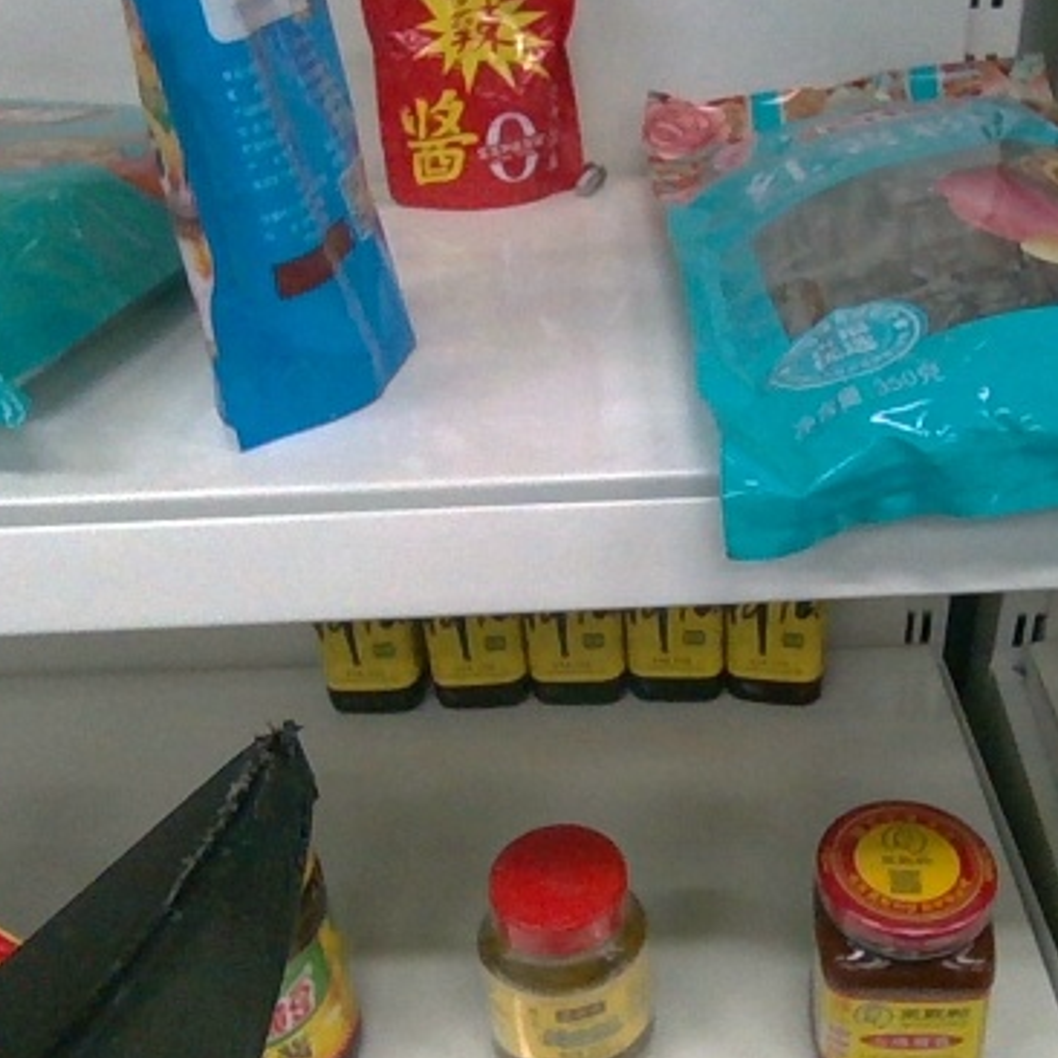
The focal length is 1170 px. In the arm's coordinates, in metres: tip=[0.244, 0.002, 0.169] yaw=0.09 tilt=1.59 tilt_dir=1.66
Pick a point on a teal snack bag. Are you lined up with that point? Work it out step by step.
Teal snack bag: at (235, 56)
Going straight down, the gripper lands: below the picture
Error right in the picture ≈ -0.113 m
Error up in the picture ≈ 0.228 m
Picture right, in the arm's axes = (cos(yaw), sin(yaw)) = (cos(0.09), sin(0.09)) = (0.996, 0.090)
Picture up, in the arm's axes = (-sin(yaw), cos(yaw)) = (-0.090, 0.996)
Move = error right × picture right + error up × picture up = -0.113 × (0.996, 0.090) + 0.228 × (-0.090, 0.996) = (-0.133, 0.217) m
Goal = tip + move = (0.244, 0.002) + (-0.133, 0.217) = (0.111, 0.219) m
Length of the move = √((-0.133)² + 0.217²) = 0.255 m
Lined up (within 0.02 m)? 0.255 ≥ 0.02, so no
